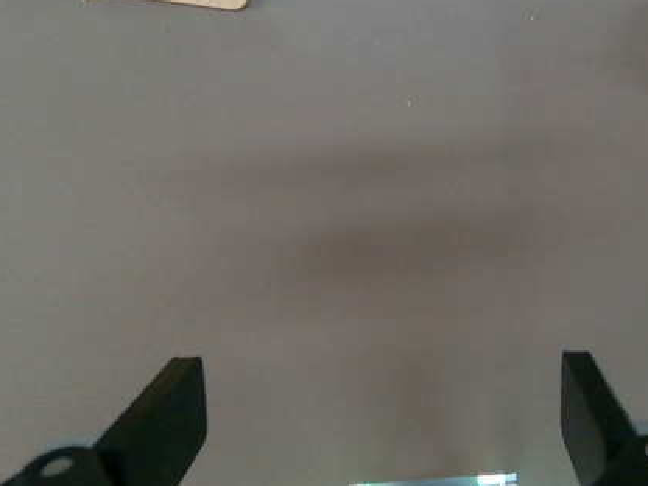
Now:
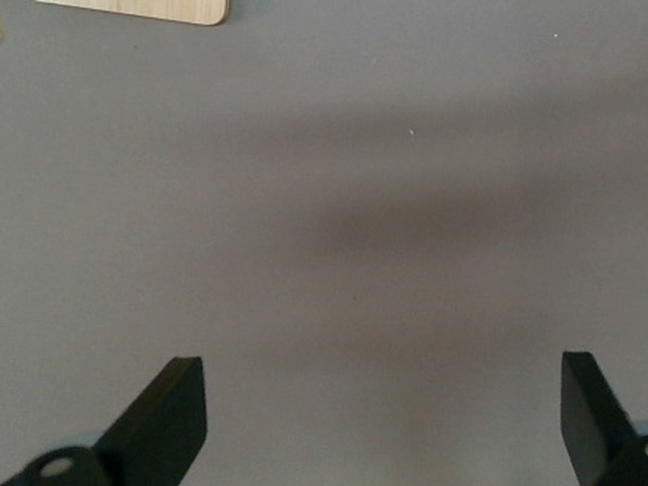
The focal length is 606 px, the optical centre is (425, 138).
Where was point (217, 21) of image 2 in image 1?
[240, 6]
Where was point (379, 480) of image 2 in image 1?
[380, 423]
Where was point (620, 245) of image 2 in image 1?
[592, 203]
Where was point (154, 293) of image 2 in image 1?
[180, 250]
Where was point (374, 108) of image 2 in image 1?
[376, 82]
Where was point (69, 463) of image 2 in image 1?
on the gripper
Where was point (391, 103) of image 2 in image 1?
[391, 78]
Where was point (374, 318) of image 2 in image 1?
[376, 271]
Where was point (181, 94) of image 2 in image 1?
[207, 71]
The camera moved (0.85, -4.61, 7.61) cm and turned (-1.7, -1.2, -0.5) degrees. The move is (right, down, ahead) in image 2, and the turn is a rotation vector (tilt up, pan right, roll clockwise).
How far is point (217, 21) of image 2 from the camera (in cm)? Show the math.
In image 1: (240, 6)
Lens distortion: small
With the camera's turn undone = (240, 6) rotated by (1.7, 1.2, 0.5) degrees = (254, -14)
Parallax in x = 254 - 217 = 37 px
Pixels from centre = 254 - 425 = -171 px
Depth = (focal length × move right - pixels from centre × move ahead) / parallax = (606 × 0.85 - (-171) × 7.61) / 37 = (515.1 - (-1301.31)) / 37 = 1816.41 / 37 = 49.1 cm
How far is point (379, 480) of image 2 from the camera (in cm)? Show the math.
In image 1: (380, 423)
Lens distortion: small
With the camera's turn undone = (380, 423) rotated by (1.7, 1.2, 0.5) degrees = (391, 401)
Parallax in y = 401 - 480 = -79 px
Pixels from centre = 401 - 138 = 263 px
Depth = (focal length × move down - pixels from centre × move ahead) / parallax = (606 × (-4.61) - 263 × 7.61) / (-79) = (-2793.66 - 2001.43) / (-79) = -4795.09 / (-79) = 60.7 cm
